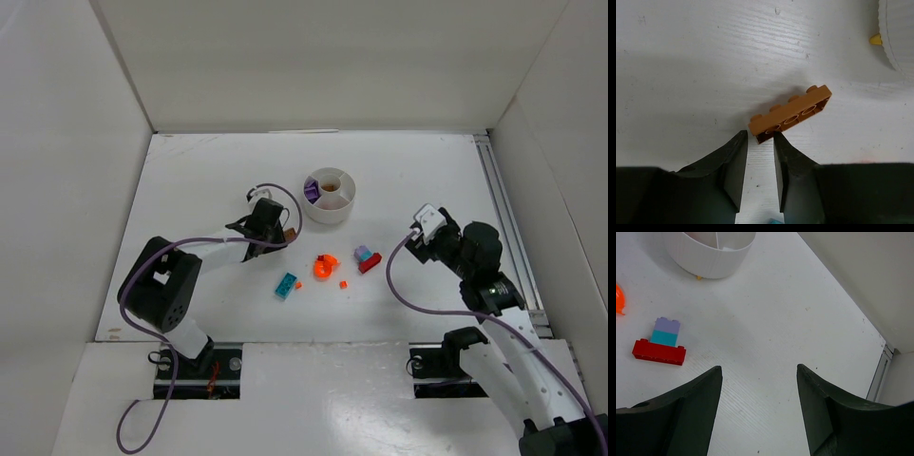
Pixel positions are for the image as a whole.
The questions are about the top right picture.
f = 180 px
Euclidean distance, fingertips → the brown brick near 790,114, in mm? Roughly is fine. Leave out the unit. 35
